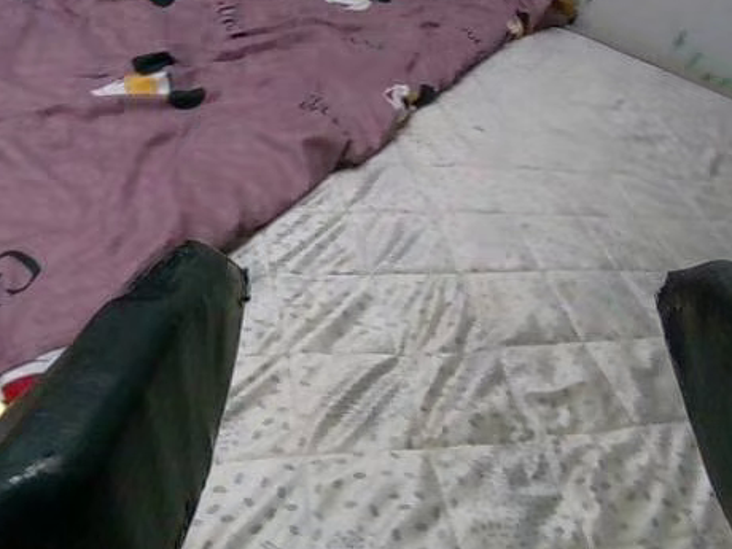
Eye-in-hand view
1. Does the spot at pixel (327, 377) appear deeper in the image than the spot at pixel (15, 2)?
no
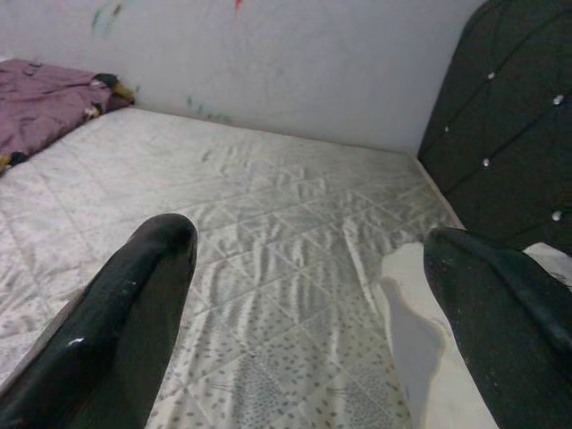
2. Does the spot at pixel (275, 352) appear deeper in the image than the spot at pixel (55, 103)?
no
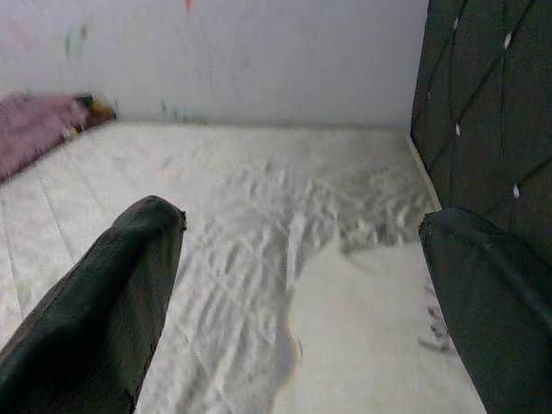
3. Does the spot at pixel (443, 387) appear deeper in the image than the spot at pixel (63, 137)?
no
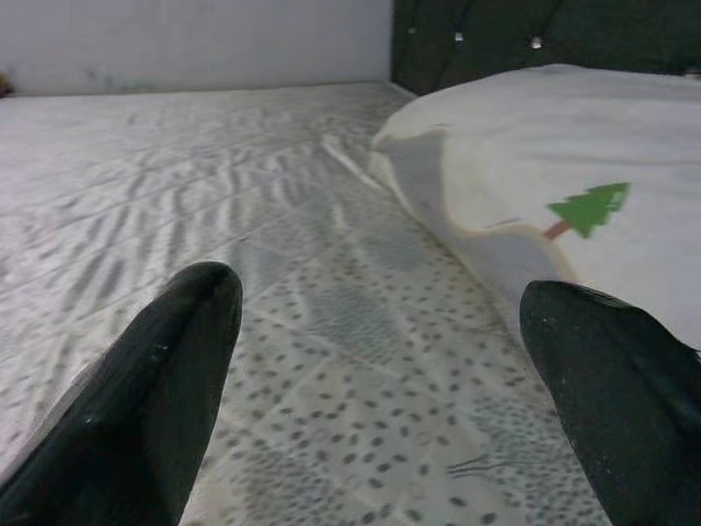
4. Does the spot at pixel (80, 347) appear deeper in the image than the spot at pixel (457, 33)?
no
